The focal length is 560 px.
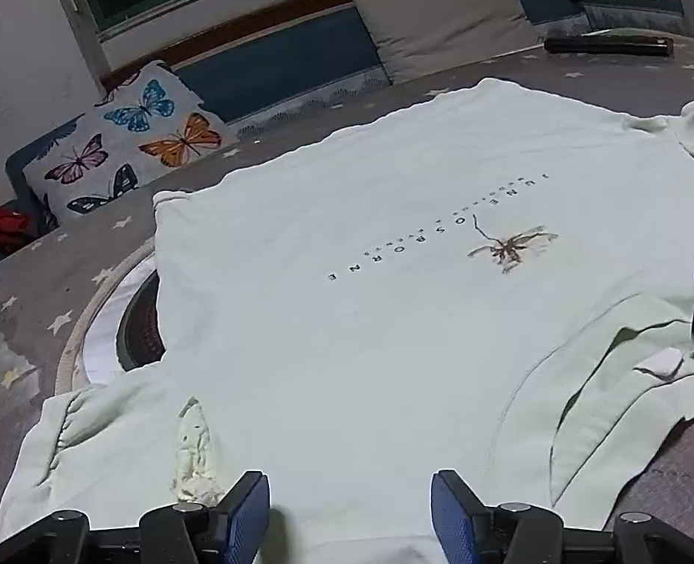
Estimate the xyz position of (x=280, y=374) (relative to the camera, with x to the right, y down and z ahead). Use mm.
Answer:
(-29, 40, 237)

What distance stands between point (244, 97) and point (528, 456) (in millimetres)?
1905

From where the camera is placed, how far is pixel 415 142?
0.447m

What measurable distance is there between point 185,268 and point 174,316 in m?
0.070

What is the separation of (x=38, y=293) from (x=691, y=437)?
1.659 feet

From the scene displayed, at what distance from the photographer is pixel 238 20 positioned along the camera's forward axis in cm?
213.5

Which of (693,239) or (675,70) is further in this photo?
(675,70)

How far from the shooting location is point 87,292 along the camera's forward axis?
41.4cm

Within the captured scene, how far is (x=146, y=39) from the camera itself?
2.294 m

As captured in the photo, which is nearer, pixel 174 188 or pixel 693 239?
pixel 693 239

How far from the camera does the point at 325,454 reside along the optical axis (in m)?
0.188

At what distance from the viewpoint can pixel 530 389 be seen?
187 millimetres

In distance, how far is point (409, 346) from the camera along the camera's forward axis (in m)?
0.233

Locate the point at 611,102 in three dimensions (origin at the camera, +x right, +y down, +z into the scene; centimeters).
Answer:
(23.0, -16.5, 43.3)

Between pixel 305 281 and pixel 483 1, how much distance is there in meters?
1.873

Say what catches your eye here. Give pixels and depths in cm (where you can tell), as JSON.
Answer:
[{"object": "butterfly pillow", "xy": [123, 142], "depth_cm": 159.5}, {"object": "crumpled sleeve", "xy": [198, 446], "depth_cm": 20.0}, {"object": "turntable ring", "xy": [101, 319]}, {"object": "pale green T-shirt", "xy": [347, 274], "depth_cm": 30.1}]

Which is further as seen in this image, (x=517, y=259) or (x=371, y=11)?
(x=371, y=11)

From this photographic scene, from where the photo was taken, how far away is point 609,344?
0.621 feet
